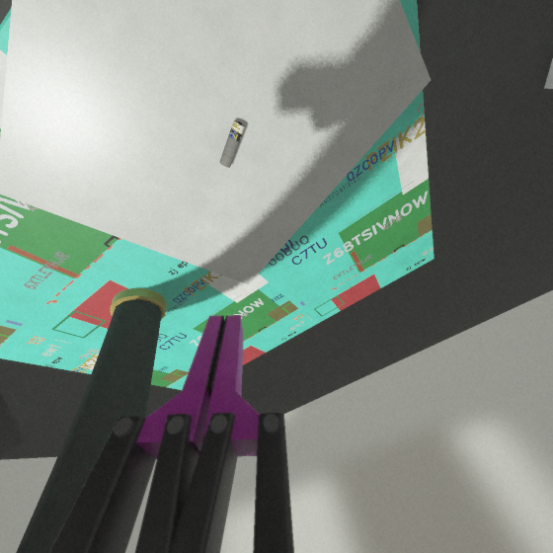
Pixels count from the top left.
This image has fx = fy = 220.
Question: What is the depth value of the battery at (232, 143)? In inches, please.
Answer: 10.4

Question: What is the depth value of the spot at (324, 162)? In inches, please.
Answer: 12.7

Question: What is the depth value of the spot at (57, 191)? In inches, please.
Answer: 10.5

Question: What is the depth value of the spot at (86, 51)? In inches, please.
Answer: 7.8

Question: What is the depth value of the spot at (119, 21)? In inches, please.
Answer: 7.6

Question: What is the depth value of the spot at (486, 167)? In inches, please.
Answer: 55.3

